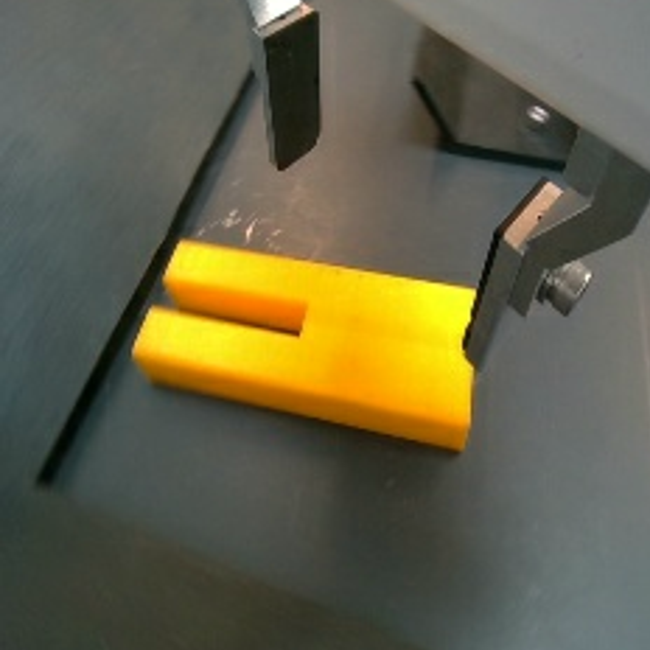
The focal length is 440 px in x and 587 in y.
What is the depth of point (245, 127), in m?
0.295
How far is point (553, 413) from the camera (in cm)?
19.3
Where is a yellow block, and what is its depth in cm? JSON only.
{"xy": [365, 351], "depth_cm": 18.9}
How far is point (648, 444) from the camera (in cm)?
18.4
